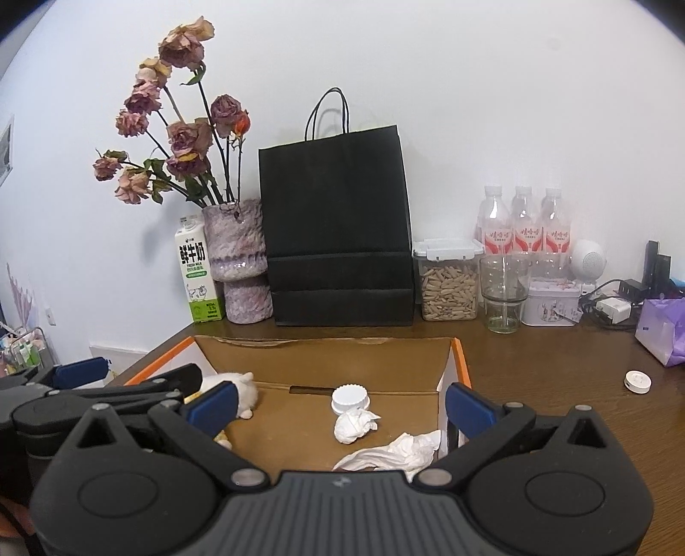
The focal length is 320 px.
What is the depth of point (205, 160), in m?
0.469
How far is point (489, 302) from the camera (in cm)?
48.4
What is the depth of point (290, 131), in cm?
57.8
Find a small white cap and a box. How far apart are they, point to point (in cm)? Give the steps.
Small white cap: pixel (350, 396), depth ≈ 33.3 cm
Box: pixel (550, 303), depth ≈ 45.0 cm
Gap across the image ≈ 35.2 cm
Depth gap = 45.0 − 33.3 = 11.7 cm
Total distance = √(gap across the image² + depth gap²) = √(35.2² + 11.7²) = 37.1 cm
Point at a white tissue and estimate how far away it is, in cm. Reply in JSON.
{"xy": [410, 454], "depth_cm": 23.8}
